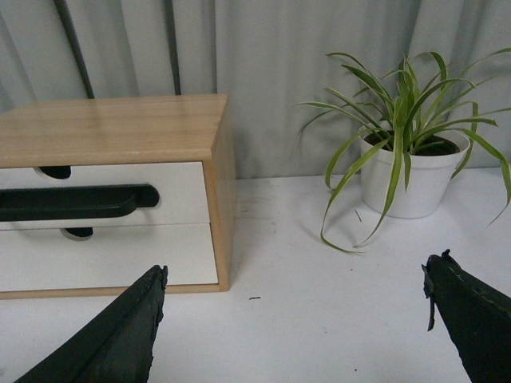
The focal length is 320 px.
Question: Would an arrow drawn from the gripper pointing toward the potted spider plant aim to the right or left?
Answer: right

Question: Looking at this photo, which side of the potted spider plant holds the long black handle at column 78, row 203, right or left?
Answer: left

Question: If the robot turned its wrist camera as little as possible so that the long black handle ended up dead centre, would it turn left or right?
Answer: left

